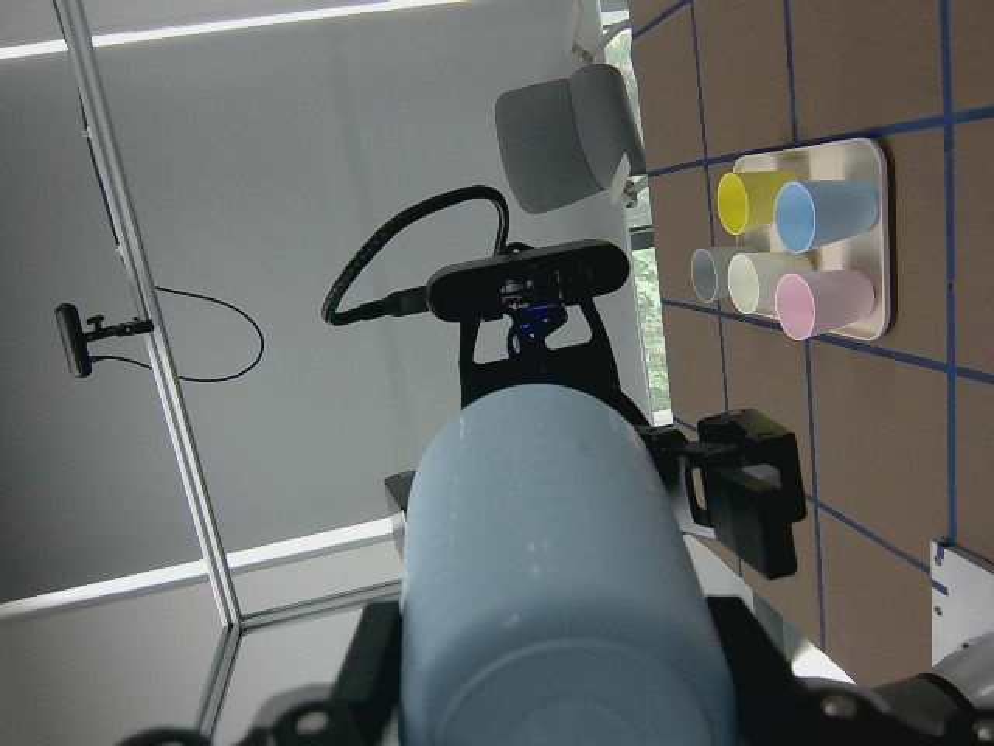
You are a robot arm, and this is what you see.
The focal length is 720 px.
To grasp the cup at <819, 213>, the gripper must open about 0.07 m.
